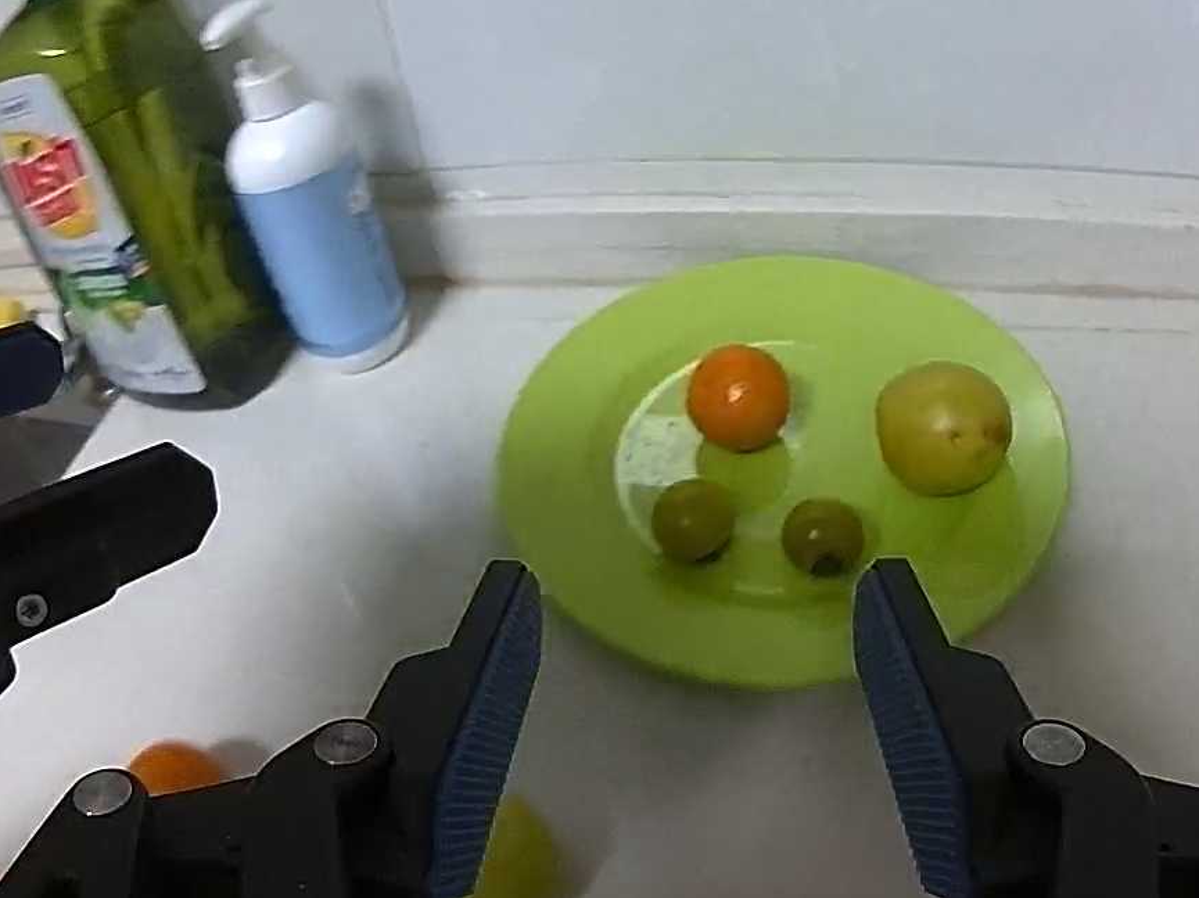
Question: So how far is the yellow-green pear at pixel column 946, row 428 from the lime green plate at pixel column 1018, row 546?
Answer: approximately 4.9 centimetres

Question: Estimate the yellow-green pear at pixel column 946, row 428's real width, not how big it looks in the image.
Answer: approximately 4.9 centimetres

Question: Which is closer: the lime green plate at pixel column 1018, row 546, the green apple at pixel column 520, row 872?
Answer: the green apple

